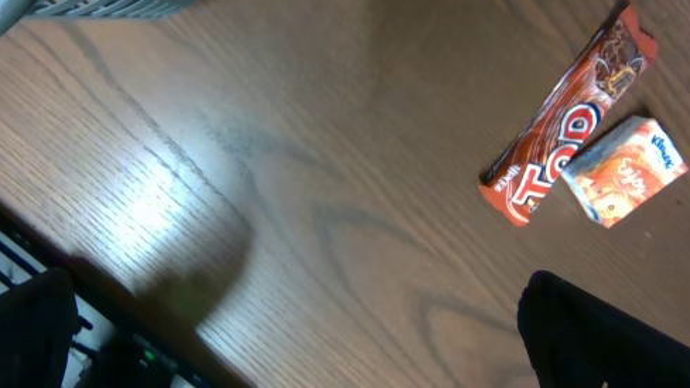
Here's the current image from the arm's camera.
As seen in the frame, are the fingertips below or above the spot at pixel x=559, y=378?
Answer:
above
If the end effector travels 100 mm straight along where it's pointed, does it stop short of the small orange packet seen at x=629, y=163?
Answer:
yes
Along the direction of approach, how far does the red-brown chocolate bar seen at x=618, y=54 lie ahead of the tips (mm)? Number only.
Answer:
258
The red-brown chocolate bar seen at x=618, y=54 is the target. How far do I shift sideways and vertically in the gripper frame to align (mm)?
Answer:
238 right, 23 down
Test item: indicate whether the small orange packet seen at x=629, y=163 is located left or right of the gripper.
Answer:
right
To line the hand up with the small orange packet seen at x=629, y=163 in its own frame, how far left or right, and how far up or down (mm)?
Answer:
244 right, 94 down
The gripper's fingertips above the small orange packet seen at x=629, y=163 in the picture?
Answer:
no
